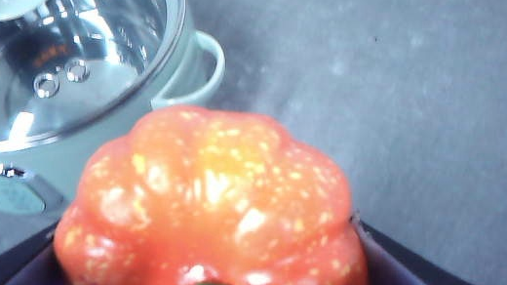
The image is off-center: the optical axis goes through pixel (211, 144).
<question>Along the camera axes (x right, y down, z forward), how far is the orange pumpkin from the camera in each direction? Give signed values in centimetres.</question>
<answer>(0.0, 2.0, 8.9)</answer>
